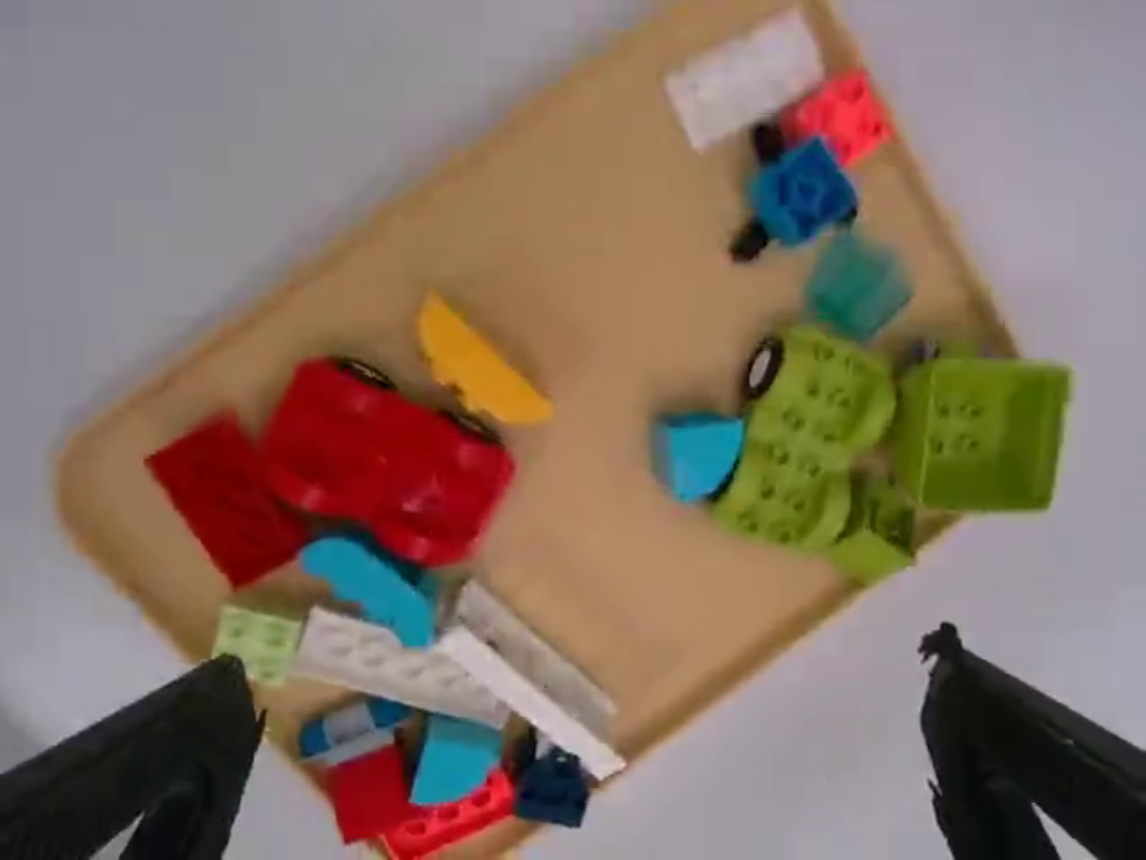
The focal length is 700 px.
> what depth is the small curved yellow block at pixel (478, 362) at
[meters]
That's 0.270 m.
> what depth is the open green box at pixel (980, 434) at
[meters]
That's 0.306 m.
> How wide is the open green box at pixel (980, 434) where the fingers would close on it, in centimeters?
7.1 cm, roughly.
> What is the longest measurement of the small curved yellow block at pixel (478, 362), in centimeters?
around 6.0 cm
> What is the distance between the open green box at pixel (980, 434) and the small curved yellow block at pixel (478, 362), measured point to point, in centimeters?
Around 21.9 cm.
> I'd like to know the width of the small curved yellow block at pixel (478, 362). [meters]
I'd estimate 0.024 m.
